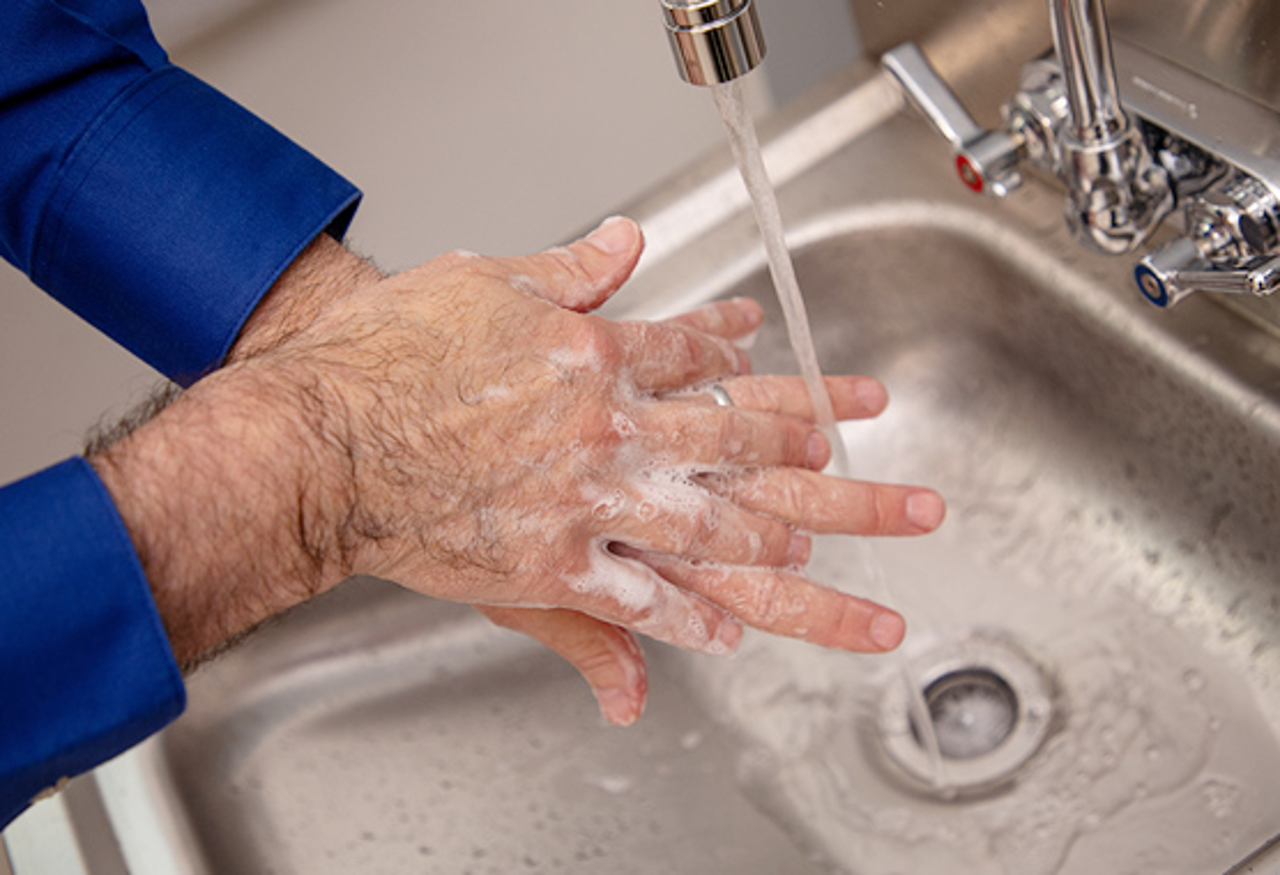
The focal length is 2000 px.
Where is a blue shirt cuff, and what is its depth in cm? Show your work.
Pixel: (180, 219)
Edge pixels: (70, 307), (288, 139)
Size in pixels = √((288 − 70)² + (307 − 139)²) = 275 px
Real size ≈ 10.5 cm
Depth = focal length × real size / size in pixels = 2000 × 10.5 / 275 = 76.4 cm
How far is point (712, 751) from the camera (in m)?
0.831
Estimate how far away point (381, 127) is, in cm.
108.9
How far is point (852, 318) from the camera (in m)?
0.900
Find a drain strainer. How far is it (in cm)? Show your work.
Pixel: (968, 714)
Edge pixels: (887, 754), (1046, 678)
Size in pixels = √((1046 − 887)² + (754 − 678)²) = 176 px
Real size ≈ 7.2 cm
Depth = focal length × real size / size in pixels = 2000 × 7.2 / 176 = 81.8 cm
